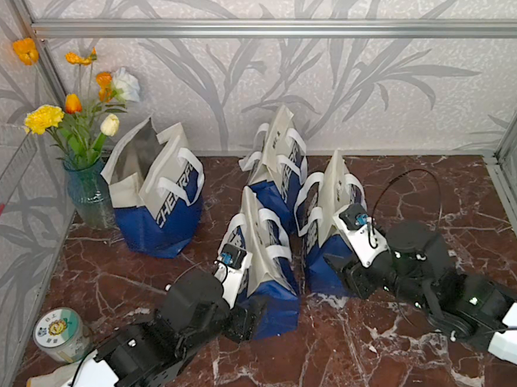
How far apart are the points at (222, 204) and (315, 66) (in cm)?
41.9
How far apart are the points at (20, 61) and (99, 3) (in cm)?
21.3
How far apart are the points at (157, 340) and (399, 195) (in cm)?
76.8
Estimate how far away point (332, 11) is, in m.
0.96
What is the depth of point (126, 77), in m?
1.01
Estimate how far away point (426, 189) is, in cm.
115.9
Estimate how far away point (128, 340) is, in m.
0.54
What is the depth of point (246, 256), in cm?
67.1
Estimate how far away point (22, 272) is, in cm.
96.6
